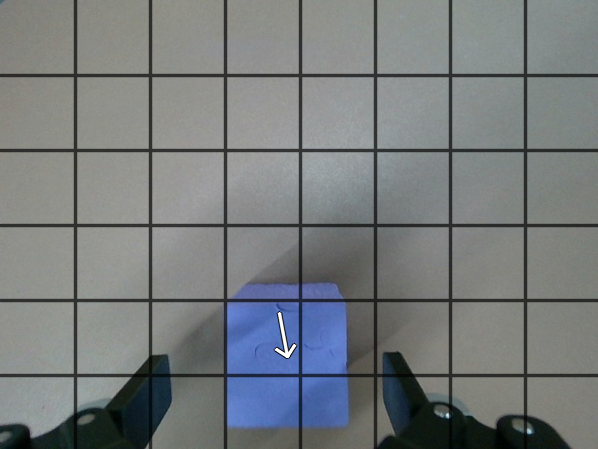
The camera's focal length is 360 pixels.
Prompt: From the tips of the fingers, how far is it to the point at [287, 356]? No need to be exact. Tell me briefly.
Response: Something like 11 mm.

